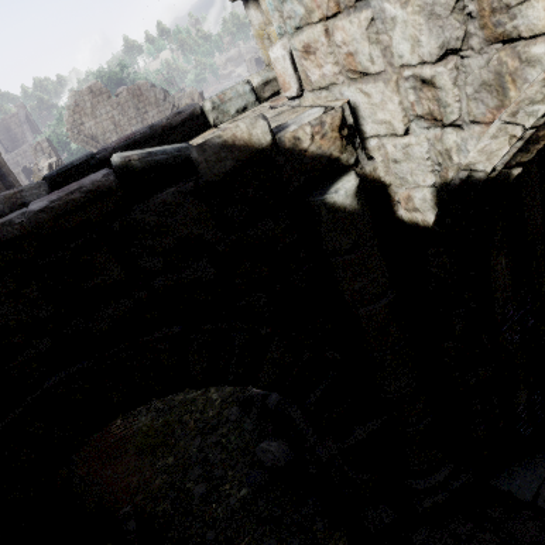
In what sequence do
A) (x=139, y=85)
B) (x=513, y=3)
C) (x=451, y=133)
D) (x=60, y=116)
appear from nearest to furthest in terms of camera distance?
(x=513, y=3)
(x=451, y=133)
(x=139, y=85)
(x=60, y=116)

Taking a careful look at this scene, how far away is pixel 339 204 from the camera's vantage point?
3325 mm

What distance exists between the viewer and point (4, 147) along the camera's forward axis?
66.1m

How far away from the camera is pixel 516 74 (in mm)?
2536

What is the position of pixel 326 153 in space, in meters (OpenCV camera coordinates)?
(0.41, -0.86, 3.41)

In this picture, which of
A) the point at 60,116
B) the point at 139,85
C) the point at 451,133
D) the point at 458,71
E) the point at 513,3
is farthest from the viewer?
the point at 60,116

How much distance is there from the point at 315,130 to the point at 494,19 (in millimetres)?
1258

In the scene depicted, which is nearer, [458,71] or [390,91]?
[458,71]

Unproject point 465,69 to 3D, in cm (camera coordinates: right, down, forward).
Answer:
(113, -117, 272)

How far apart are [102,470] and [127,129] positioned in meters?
18.4

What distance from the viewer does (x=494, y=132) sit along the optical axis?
8.92 ft

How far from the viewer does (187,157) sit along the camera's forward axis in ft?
10.5

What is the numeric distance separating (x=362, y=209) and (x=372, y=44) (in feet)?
3.52

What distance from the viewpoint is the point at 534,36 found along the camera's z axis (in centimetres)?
238

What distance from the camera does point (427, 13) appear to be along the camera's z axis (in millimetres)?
2711

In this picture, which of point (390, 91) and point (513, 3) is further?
point (390, 91)

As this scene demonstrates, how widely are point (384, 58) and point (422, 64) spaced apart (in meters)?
0.28

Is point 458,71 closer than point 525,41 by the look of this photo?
No

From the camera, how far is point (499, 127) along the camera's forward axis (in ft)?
8.83

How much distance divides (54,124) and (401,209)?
54.4 m

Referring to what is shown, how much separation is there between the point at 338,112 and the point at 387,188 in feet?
2.36

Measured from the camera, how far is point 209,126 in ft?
16.1

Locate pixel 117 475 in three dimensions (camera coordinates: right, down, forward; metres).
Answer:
(-2.88, 3.83, 8.26)
